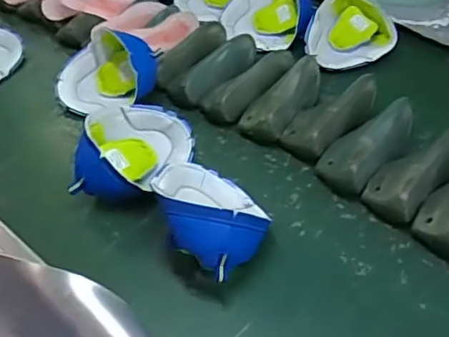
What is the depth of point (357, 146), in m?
0.777
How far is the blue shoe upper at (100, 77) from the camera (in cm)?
93.0
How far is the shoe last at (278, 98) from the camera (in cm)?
89.2
